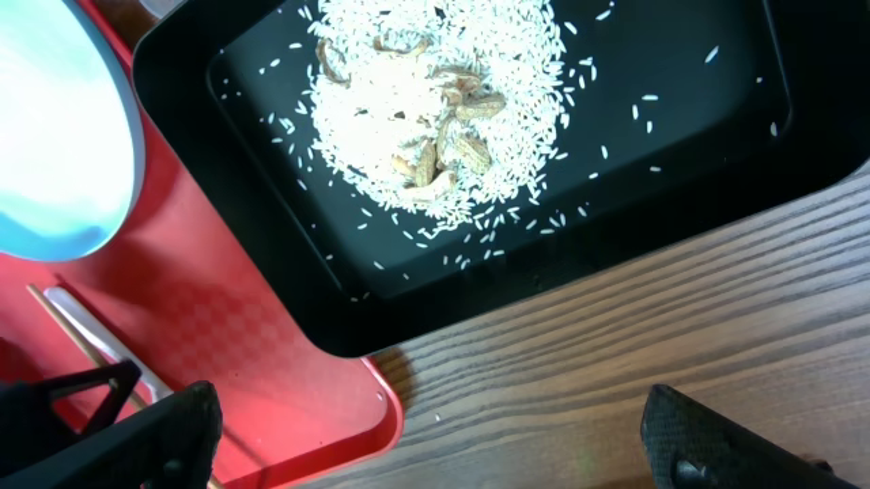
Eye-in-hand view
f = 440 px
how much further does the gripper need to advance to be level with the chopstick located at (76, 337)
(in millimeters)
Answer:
~203 mm
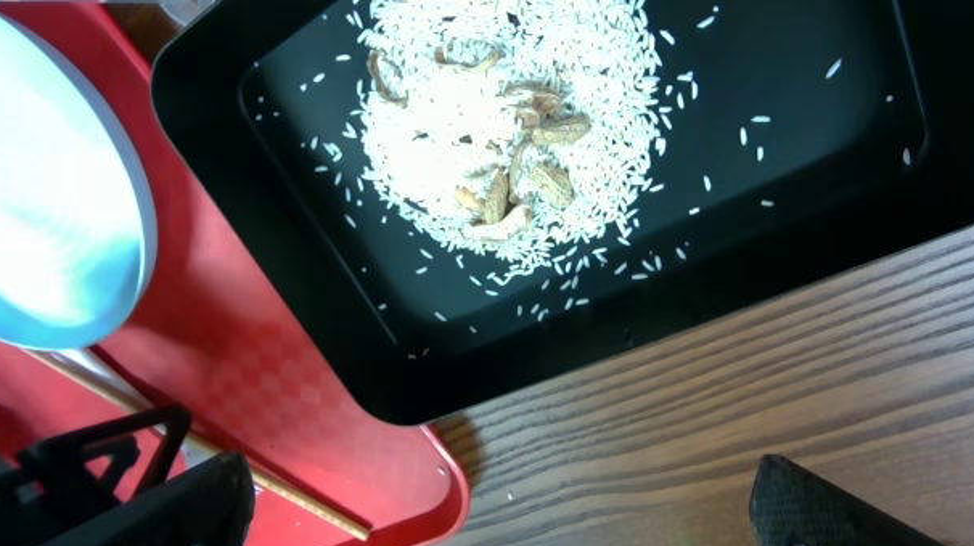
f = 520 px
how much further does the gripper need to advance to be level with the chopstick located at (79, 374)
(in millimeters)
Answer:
~190 mm
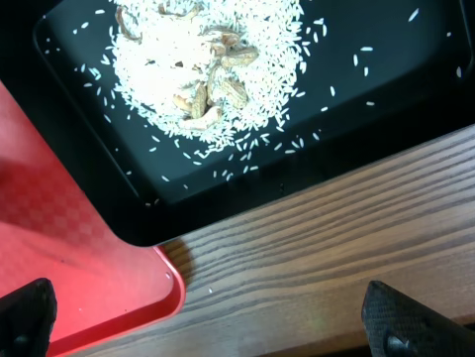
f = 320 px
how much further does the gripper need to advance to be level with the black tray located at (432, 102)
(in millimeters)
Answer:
~132 mm
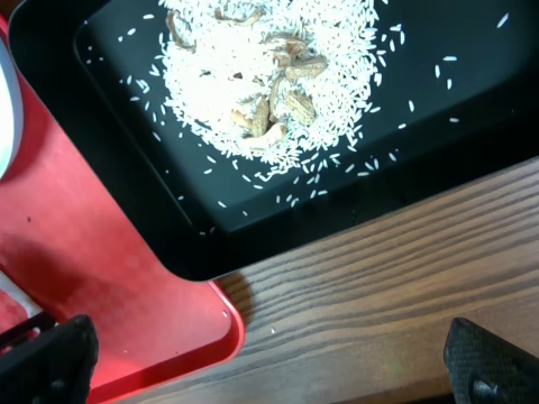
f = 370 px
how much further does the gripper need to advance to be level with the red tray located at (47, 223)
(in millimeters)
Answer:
~188 mm
